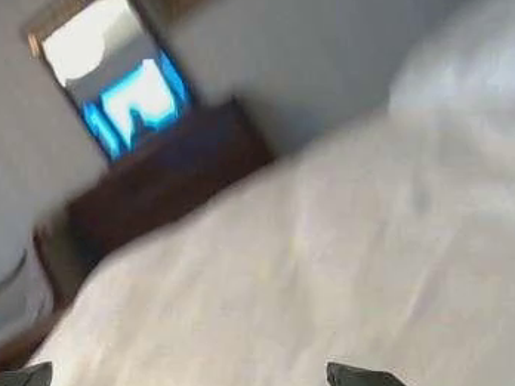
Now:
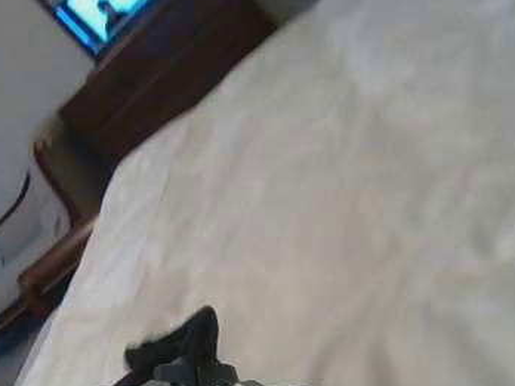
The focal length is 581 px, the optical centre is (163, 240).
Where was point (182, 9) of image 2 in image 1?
[196, 134]
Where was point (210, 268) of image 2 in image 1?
[135, 376]
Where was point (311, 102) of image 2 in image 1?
[259, 247]
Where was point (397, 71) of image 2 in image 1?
[323, 238]
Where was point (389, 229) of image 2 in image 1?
[269, 370]
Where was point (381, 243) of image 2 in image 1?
[259, 380]
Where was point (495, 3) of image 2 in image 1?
[403, 199]
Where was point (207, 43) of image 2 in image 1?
[214, 167]
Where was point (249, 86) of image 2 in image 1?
[224, 219]
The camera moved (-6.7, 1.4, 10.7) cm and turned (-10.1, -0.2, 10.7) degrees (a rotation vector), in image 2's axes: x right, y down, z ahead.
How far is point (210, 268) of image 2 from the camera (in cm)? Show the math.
Match in image 1: (135, 376)
Lens distortion: small
With the camera's turn undone = (135, 376) rotated by (10.1, 0.2, -10.7) degrees = (153, 274)
Shift in x = 153 − 210 = -57 px
Pixels from centre = 153 − 163 = -10 px
Depth = (focal length × move right − pixels from centre × move ahead) ÷ shift = (581 × (-6.7) − (-10) × 10.7) ÷ (-57) = (-3892.7 − (-107)) ÷ (-57) = -3785.7 ÷ (-57) = 66.4 cm
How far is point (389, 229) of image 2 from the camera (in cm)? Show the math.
Match in image 1: (269, 370)
Lens distortion: small
With the camera's turn undone = (269, 370) rotated by (10.1, 0.2, -10.7) degrees = (281, 245)
Shift in x = 281 − 389 = -108 px
Pixels from centre = 281 − 163 = 118 px
Depth = (focal length × move right − pixels from centre × move ahead) ÷ shift = (581 × (-6.7) − 118 × 10.7) ÷ (-108) = (-3892.7 − 1262.6) ÷ (-108) = -5155.3 ÷ (-108) = 47.7 cm
